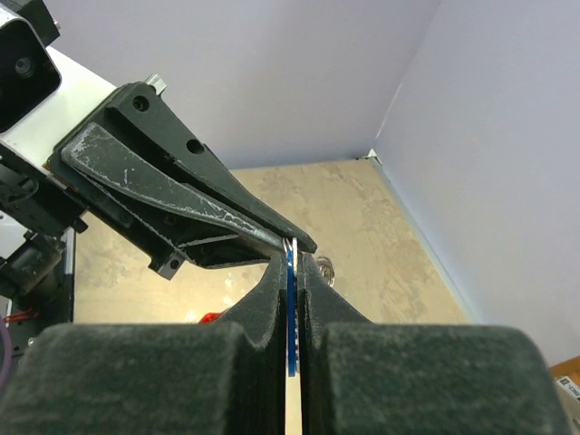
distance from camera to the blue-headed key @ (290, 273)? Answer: about 11.9cm
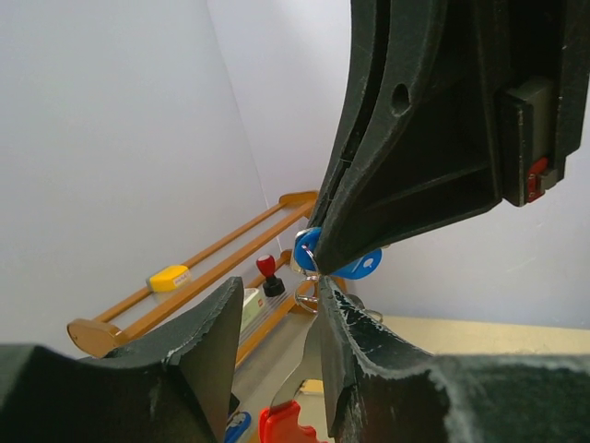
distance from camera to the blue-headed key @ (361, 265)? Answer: about 17.1cm
